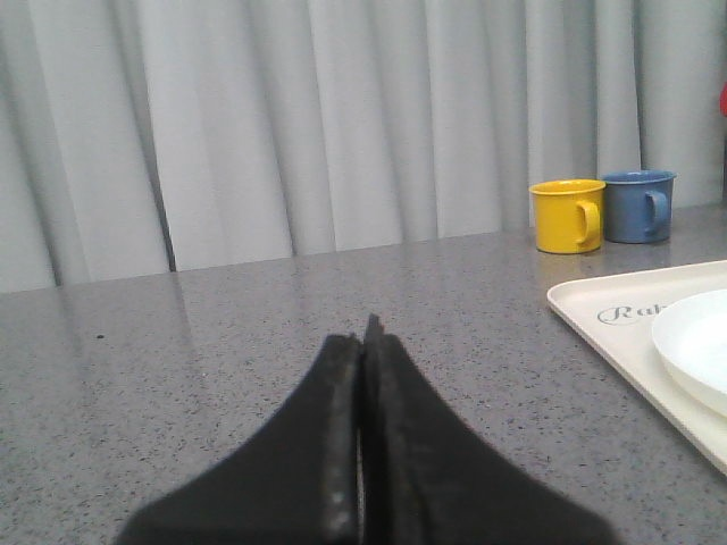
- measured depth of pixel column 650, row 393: 30.2 centimeters
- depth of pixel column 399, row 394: 9.0 centimeters
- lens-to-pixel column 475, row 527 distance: 5.7 centimeters
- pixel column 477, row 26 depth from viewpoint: 66.8 centimeters
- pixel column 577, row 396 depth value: 32.3 centimeters
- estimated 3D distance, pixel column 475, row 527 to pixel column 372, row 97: 66.1 centimeters
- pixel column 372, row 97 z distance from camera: 68.3 centimeters
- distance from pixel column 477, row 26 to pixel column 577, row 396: 49.1 centimeters
